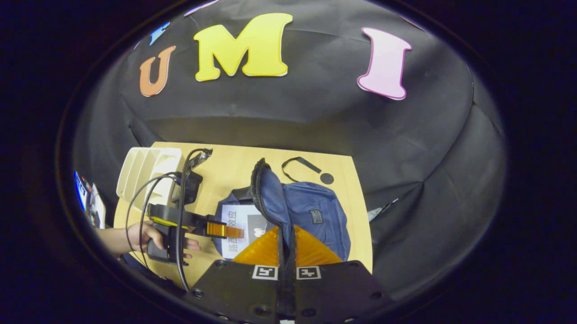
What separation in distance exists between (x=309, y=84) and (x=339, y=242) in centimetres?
52.6

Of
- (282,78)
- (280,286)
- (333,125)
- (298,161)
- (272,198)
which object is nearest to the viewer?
(280,286)

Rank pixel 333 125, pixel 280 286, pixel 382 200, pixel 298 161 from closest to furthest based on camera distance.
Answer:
pixel 280 286
pixel 333 125
pixel 298 161
pixel 382 200

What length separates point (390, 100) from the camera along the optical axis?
339 mm

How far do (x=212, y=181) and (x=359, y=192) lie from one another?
0.572 metres

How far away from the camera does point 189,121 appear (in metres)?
0.550

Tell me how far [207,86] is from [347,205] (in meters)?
0.728

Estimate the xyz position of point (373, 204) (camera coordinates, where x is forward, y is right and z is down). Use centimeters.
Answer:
(82.4, 56.4, 20.8)

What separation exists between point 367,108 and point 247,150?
534 mm

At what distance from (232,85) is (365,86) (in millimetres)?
439

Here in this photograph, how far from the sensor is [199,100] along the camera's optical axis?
0.456m

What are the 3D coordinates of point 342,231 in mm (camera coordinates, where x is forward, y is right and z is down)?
(357, 153, 172)

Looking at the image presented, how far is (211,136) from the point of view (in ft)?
2.087

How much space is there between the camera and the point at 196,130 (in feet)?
1.981

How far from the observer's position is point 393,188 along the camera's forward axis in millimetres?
661

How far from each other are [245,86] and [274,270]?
1.787 feet

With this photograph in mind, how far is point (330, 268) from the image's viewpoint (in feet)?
0.219

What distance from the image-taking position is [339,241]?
0.344 meters

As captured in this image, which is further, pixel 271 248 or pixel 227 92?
pixel 227 92

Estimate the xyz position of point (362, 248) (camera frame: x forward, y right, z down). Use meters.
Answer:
(0.375, 0.242, 0.263)

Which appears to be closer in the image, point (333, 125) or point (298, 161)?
point (333, 125)

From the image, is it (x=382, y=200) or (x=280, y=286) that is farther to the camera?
(x=382, y=200)

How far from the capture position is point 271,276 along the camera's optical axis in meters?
0.062
